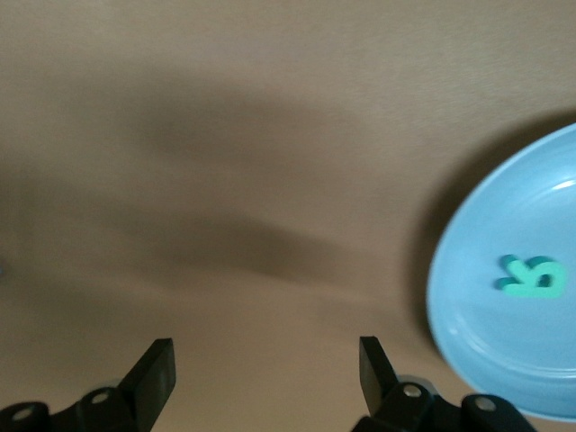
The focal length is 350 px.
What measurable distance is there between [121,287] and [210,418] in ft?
0.44

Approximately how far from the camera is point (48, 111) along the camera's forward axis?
218 millimetres

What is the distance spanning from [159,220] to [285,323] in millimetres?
115

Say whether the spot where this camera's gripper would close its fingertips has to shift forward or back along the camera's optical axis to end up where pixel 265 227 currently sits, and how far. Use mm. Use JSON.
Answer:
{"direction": "forward", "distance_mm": 65}

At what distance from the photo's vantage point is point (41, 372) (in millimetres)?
293

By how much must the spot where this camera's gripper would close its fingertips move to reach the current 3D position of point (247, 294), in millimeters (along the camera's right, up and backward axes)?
(-19, 5, -84)

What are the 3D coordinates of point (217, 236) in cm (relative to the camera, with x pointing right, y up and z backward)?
(-4.9, -1.3, -23.5)

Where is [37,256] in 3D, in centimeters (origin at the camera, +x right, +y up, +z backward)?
(-18.7, -2.9, -25.5)

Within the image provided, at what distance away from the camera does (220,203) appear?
22.7 centimetres

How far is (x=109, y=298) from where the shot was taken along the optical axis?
26.1cm

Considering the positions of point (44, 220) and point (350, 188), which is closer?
point (350, 188)

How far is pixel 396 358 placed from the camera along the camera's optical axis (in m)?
0.25

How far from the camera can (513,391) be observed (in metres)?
0.23

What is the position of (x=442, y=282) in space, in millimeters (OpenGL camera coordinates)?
(92, -39, -210)

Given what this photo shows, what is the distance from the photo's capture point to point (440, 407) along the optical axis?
10.4 cm

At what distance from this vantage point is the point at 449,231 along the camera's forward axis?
19.2cm

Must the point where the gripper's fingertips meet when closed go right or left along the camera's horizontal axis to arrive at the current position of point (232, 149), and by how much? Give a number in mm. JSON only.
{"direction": "left", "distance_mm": 24}

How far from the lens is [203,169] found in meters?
0.22

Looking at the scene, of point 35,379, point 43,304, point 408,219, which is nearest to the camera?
point 408,219

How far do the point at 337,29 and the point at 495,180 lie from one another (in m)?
0.12

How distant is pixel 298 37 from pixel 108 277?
0.687 feet

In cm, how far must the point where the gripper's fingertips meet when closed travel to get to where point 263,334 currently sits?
9.8

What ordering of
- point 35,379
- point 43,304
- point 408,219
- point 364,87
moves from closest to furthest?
point 364,87 < point 408,219 < point 43,304 < point 35,379

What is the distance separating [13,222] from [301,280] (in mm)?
210

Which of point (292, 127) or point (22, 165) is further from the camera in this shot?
point (22, 165)

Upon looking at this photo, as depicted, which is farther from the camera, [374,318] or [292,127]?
[374,318]

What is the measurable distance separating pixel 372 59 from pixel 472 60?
5.3 cm
